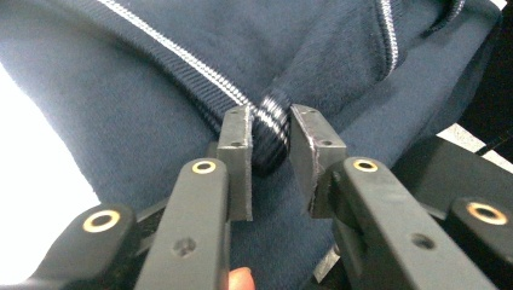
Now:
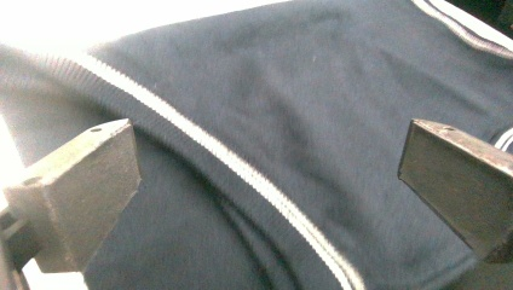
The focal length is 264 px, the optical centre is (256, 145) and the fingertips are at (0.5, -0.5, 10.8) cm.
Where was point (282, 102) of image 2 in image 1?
[255, 27]
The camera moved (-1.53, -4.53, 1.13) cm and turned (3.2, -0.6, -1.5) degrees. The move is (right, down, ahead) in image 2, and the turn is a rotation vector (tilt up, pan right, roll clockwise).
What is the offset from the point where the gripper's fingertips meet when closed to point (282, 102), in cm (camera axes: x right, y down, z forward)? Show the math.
In image 1: (255, 27)
Lens distortion: small
Without the rotation = (255, 27) rotated by (-3.2, 0.6, 1.5) degrees = (261, 44)
Shift in y = 44 - 102 = -58 px
Pixels from centre = 44 - 145 = -101 px
Depth = (focal length × move down - pixels from centre × move ahead) / shift = (264 × (-4.53) - (-101) × 1.13) / (-58) = (-1195.92 - (-114.13)) / (-58) = -1081.79 / (-58) = 18.7 cm
Right of the camera = (x - centre x) × depth / focal length = (282 - 256) × 18.7 / 264 = 1.8 cm
Down from the camera = (y - centre y) × depth / focal length = (102 - 145) × 18.7 / 264 = -3.0 cm
From the fingertips = (right, down, depth) - fingertips = (1.8, -3.0, 18.7) - (0.5, -0.5, 10.8) = (1.3, -2.5, 7.9) cm
If I closed now, would that point be between the fingertips? no
